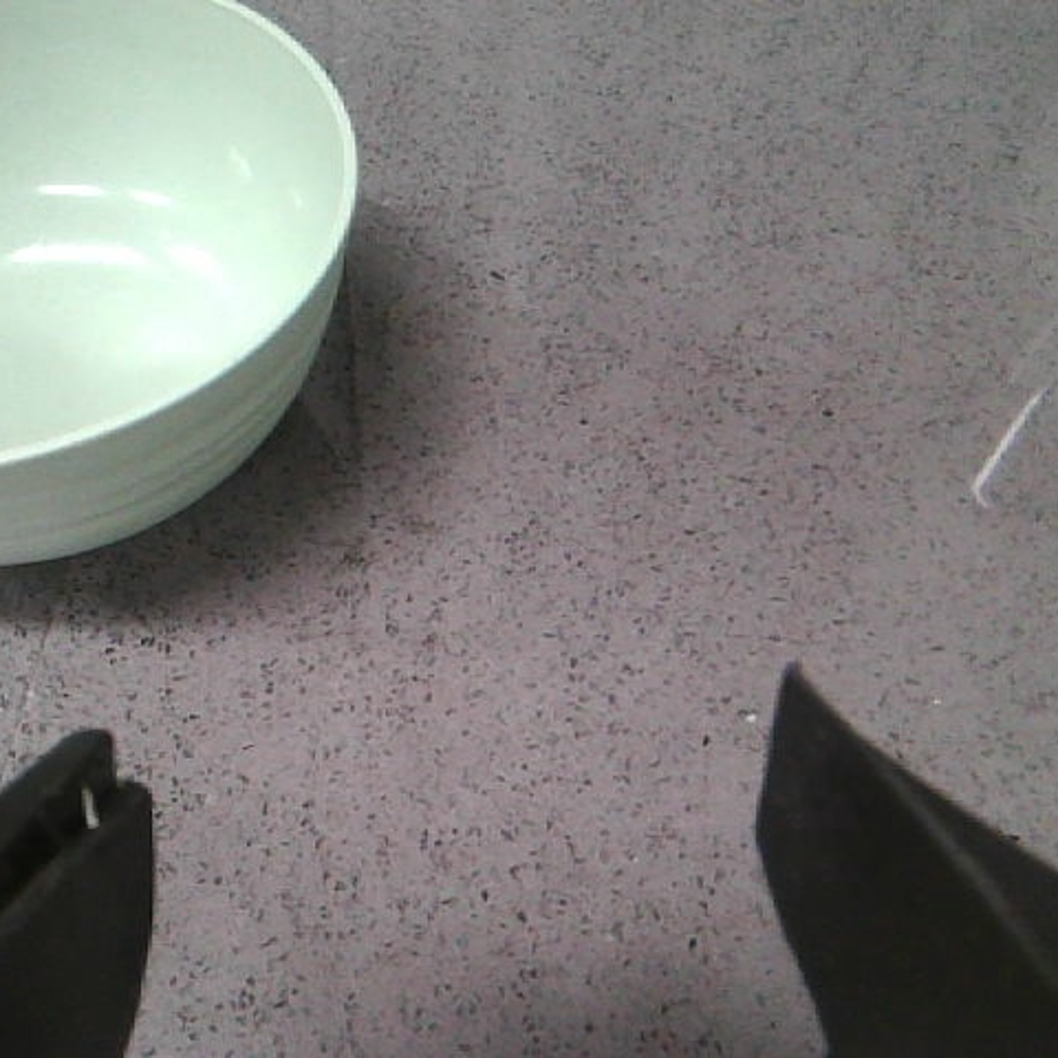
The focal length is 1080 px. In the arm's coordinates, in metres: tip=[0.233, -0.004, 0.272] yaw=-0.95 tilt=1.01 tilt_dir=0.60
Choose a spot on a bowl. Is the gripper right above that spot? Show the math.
Bowl: pixel (40, 230)
Spot straight below the gripper: below the image
Gap right in the image ≈ -0.131 m
Gap up in the image ≈ 0.253 m
Image right, in the arm's axes = (cos(yaw), sin(yaw)) = (cos(-0.95), sin(-0.95)) = (0.582, -0.813)
Image up, in the arm's axes = (-sin(yaw), cos(yaw)) = (0.813, 0.582)
Move = gap right · image right + gap up · image up = -0.131 · (0.582, -0.813) + 0.253 · (0.813, 0.582) = (0.129, 0.254) m
Goal = tip + move = (0.233, -0.004) + (0.129, 0.254) = (0.362, 0.250) m
Length of the move = √(0.129² + 0.254²) = 0.285 m
Lined up (within 0.02 m)? 0.285 ≥ 0.02, so no
